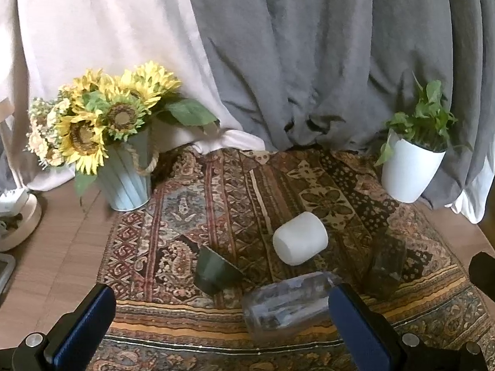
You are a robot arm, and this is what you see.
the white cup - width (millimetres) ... 83
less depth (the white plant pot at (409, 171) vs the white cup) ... white cup
